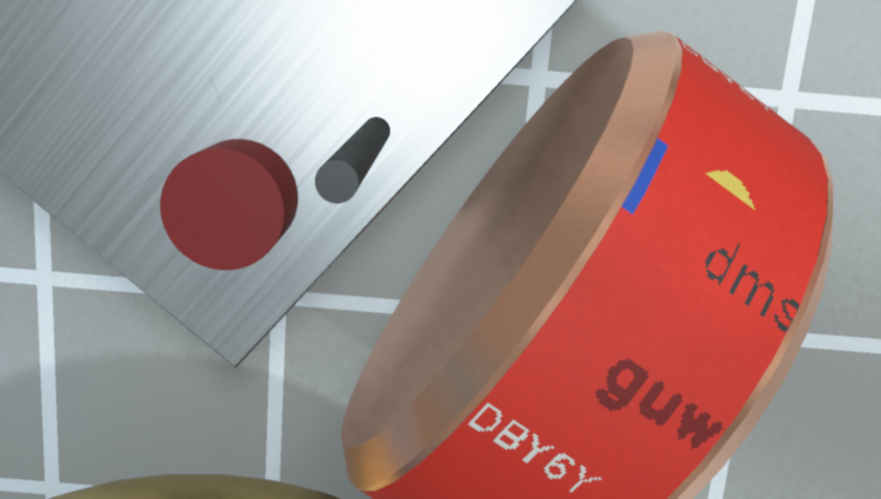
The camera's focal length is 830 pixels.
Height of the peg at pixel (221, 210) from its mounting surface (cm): 1.5 cm
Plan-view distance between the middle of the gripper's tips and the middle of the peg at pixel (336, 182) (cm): 3.2 cm
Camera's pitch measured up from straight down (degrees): 14 degrees
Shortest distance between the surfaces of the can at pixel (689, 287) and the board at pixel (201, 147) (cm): 0.8 cm
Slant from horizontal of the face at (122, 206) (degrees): 0 degrees
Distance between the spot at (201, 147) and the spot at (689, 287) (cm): 10.3 cm
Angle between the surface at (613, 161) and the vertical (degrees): 35 degrees
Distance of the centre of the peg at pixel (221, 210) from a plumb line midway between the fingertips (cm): 4.5 cm
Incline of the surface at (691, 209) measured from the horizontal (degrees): 36 degrees
